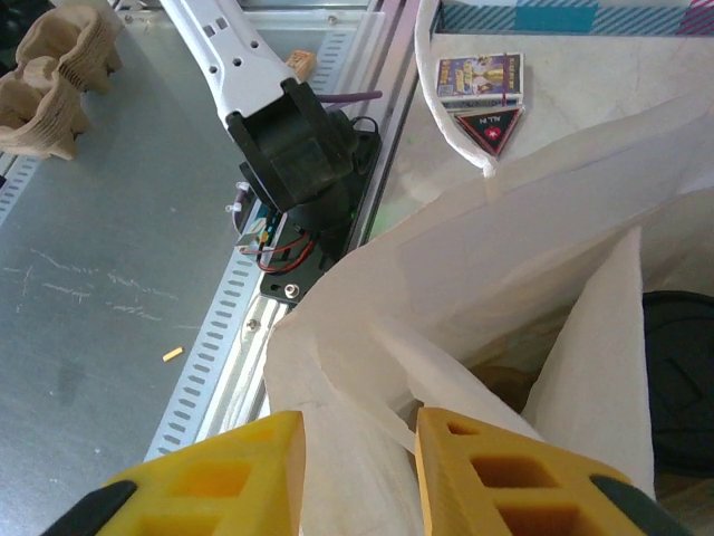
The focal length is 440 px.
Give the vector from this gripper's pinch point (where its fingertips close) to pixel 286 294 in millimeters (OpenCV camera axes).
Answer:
(-63, -12, 317)

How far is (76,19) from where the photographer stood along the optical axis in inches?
22.14

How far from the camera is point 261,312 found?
0.418 metres

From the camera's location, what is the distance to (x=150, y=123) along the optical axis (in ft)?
1.838

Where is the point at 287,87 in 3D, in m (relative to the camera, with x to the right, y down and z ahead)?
(-0.046, -0.129, 0.310)

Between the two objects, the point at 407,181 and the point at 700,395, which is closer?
the point at 700,395

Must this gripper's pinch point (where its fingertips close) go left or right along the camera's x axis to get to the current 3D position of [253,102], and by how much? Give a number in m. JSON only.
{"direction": "left", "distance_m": 0.071}

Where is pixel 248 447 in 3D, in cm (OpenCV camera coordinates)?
(-1.8, 3.0, 7.4)

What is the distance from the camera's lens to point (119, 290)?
466mm

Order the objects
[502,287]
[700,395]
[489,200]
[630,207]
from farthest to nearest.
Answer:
1. [700,395]
2. [502,287]
3. [630,207]
4. [489,200]

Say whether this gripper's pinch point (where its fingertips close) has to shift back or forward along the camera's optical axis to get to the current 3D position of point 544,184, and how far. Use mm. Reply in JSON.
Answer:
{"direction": "forward", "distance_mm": 35}

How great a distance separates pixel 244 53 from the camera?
311 millimetres

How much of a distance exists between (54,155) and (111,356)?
31.8 cm

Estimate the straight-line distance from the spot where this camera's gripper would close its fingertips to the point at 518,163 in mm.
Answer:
81

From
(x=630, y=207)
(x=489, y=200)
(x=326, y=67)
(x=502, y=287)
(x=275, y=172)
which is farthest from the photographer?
(x=326, y=67)

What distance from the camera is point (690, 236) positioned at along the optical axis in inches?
9.07

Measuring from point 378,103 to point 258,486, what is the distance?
0.480 m

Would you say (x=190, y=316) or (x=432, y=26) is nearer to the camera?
(x=190, y=316)

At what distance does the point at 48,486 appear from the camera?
39.8cm

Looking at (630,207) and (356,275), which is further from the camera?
(630,207)

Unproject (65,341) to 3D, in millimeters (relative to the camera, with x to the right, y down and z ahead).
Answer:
(-301, 75, 457)

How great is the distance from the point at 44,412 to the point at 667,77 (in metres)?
0.691

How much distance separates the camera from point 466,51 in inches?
19.23

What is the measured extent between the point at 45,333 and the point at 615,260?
0.530 m

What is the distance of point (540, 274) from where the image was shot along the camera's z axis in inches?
6.90

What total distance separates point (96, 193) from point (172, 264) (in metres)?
0.164

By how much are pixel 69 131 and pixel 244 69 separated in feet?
1.191
